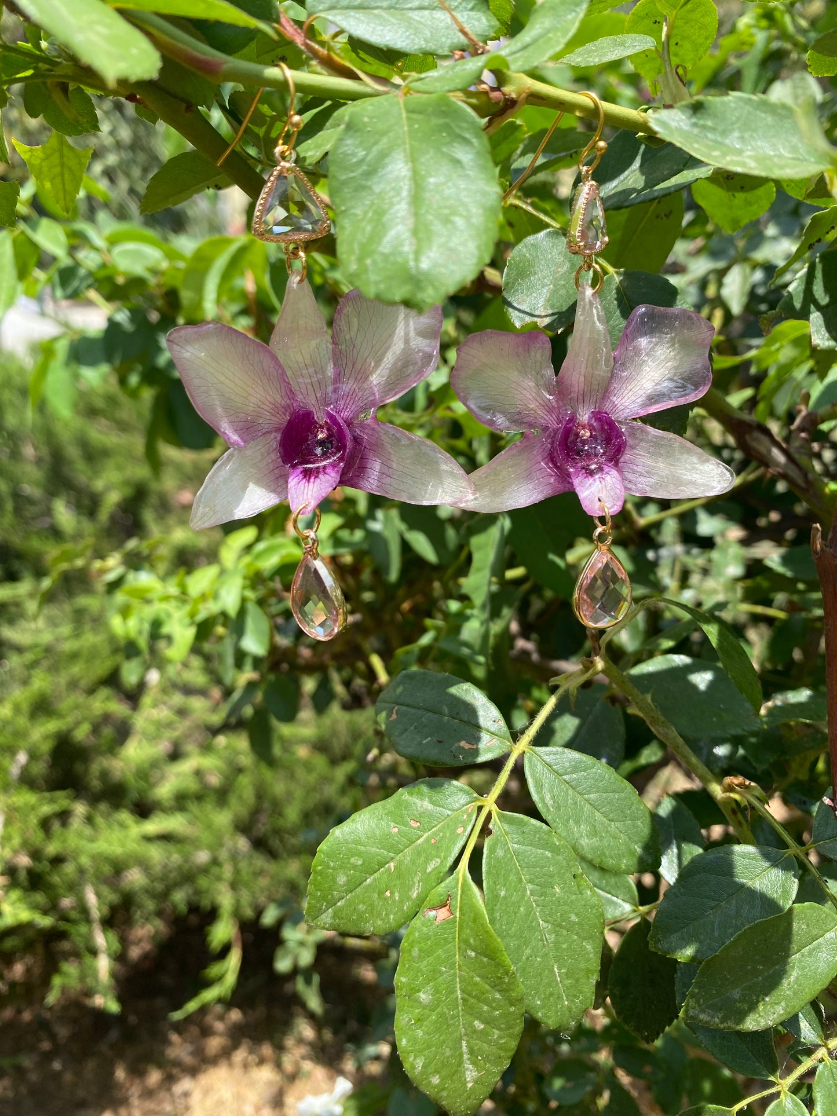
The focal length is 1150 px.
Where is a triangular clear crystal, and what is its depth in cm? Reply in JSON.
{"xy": [289, 209], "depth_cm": 19.6}
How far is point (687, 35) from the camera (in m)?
0.230
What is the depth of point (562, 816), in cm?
21.3
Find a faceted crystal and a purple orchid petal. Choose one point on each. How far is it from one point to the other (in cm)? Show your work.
Faceted crystal: at (317, 599), depth ≈ 21.1 cm
Purple orchid petal: at (304, 345), depth ≈ 20.4 cm
Offset in the image plane ≈ 4.5 cm
Depth offset = 21.1 − 20.4 = 0.7 cm
Total distance = √(offset in the image plane² + depth offset²) = √(4.5² + 0.7²) = 4.6 cm
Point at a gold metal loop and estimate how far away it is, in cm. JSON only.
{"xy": [594, 141], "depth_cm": 20.1}
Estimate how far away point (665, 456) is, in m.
0.207
